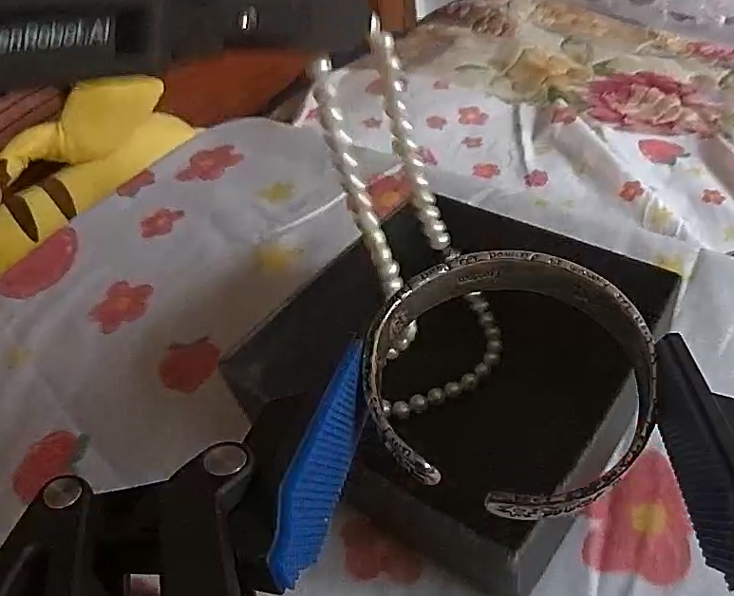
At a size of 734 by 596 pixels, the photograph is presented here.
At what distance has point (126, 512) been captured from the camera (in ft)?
0.272

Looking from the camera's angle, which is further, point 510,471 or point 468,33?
point 468,33

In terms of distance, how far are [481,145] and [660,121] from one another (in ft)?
1.028

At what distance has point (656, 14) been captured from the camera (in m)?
1.629

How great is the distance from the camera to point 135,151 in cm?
69.1

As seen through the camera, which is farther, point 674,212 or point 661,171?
point 661,171

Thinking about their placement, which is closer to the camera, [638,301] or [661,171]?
[638,301]

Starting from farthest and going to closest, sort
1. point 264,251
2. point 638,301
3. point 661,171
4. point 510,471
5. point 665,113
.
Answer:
point 665,113, point 661,171, point 264,251, point 638,301, point 510,471

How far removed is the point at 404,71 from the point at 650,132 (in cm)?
47.3

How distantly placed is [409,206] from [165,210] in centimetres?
22.5

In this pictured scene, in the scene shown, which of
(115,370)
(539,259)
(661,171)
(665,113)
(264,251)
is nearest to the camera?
(539,259)

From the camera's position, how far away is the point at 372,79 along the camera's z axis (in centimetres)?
103.1

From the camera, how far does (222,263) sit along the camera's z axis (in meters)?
0.353

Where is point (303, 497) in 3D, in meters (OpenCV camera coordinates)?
(-0.011, 0.030, 0.085)

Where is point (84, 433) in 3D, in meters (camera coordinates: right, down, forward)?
(-0.150, 0.074, 0.276)

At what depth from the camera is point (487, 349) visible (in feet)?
0.639

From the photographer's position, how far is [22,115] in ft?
2.499

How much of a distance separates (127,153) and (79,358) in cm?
44.9

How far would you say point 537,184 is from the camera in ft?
2.569

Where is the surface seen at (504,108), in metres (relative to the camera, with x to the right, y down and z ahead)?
(0.232, -0.326, 0.950)

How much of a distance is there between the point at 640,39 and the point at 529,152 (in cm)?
53.0

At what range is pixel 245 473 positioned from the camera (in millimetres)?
84

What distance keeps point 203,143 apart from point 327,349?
30.7 centimetres
